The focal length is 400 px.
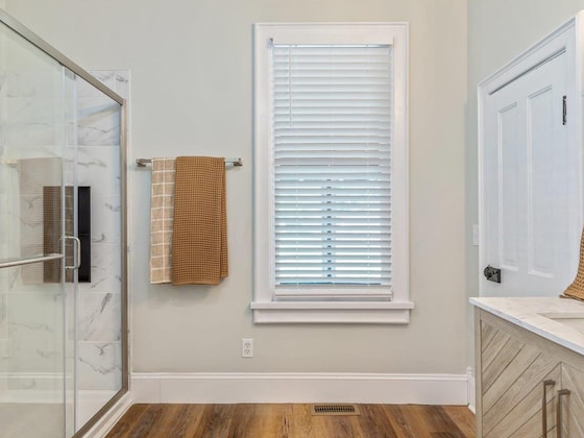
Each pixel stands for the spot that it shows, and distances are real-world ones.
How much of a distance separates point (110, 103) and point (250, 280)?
52.9 inches

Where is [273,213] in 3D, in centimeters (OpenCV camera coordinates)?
(-11, -4, 248)

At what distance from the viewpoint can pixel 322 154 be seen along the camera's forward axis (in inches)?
97.6

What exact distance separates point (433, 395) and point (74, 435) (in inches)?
77.3

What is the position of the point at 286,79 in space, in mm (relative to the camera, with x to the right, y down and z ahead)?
(-35, -857, 2477)

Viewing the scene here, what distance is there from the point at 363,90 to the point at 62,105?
164 cm

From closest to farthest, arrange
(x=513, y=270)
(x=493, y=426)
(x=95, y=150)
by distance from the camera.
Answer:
(x=493, y=426), (x=513, y=270), (x=95, y=150)

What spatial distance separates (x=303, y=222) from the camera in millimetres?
2480

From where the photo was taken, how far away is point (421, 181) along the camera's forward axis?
97.4 inches

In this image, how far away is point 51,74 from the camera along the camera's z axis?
1784 millimetres

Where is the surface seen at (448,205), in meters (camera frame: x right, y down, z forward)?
(0.97, -0.08, 2.47)

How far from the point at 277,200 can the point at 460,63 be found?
1407 millimetres

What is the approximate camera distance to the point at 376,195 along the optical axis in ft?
8.10

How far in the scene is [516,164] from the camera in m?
1.95

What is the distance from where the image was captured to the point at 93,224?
2.33 m

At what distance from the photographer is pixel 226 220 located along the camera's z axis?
2475 mm

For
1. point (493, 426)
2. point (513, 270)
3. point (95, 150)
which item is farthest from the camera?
point (95, 150)

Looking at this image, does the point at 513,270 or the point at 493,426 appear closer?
the point at 493,426

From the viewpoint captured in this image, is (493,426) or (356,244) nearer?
(493,426)

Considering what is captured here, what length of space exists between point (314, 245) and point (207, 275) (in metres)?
0.67

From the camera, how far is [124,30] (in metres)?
2.49

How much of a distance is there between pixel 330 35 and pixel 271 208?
111cm

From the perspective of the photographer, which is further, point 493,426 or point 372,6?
point 372,6
